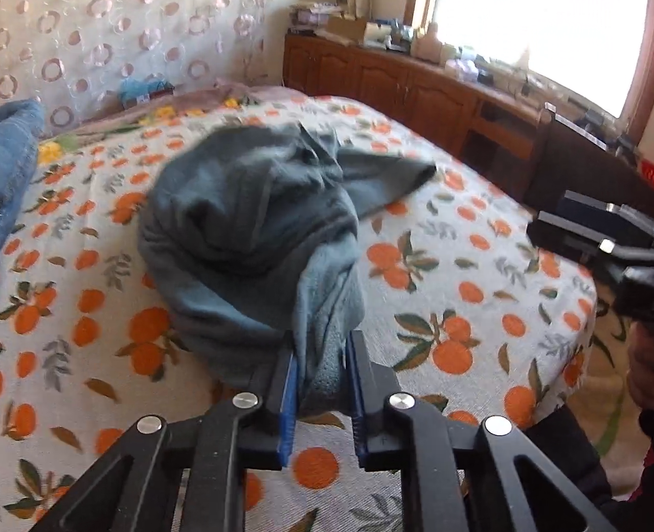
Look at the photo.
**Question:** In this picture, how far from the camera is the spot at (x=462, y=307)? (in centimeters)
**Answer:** 19.7cm

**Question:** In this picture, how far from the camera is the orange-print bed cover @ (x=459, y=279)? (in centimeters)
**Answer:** 21.5cm

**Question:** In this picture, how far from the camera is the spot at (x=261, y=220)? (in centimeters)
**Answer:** 16.5cm

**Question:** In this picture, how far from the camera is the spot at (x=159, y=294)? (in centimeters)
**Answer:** 17.4cm

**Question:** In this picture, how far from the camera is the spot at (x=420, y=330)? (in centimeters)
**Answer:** 18.1cm

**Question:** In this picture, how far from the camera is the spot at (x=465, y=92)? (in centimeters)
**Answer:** 111.0cm

